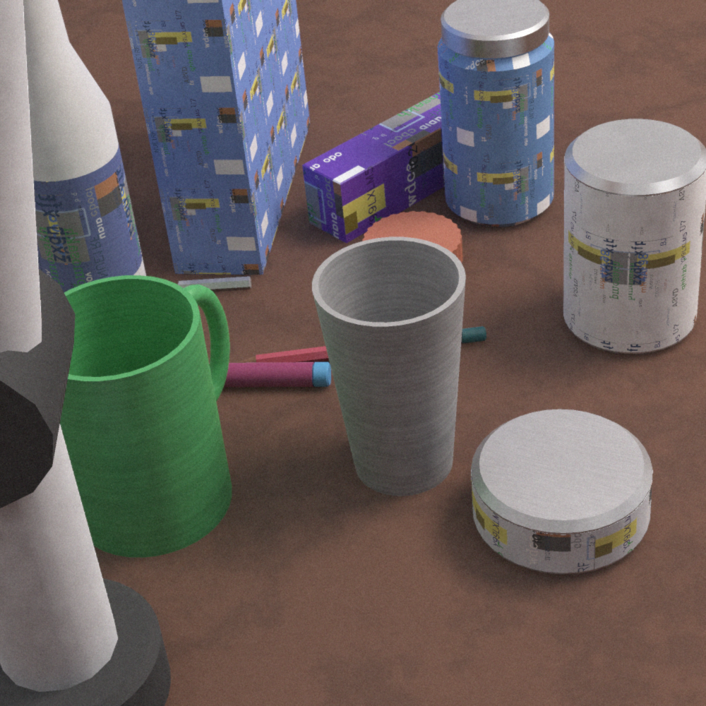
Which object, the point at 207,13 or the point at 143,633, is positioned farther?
the point at 207,13

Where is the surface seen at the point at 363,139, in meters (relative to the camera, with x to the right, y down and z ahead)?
(0.007, -0.135, 0.919)

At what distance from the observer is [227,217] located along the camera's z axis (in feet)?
2.837

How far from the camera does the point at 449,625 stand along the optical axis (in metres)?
0.657

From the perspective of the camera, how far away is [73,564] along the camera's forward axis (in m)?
0.572

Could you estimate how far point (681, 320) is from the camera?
0.788 metres

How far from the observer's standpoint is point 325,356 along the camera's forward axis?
81.2cm

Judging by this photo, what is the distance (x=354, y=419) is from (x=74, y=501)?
0.176m

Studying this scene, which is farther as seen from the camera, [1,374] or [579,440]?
[579,440]

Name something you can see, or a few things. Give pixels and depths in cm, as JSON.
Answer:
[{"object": "cup", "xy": [395, 359], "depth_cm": 66.1}, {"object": "mug", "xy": [147, 414], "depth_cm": 65.5}]

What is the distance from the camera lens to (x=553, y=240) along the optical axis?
0.892 m

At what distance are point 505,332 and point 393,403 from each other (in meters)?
0.162

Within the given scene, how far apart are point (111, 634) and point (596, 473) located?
233 mm

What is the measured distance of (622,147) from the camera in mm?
759

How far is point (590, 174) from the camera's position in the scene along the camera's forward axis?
741 millimetres

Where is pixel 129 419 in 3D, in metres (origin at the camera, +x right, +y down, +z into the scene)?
(-0.101, 0.030, 0.654)

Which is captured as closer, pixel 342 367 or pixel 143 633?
pixel 143 633

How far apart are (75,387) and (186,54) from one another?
24.0 cm
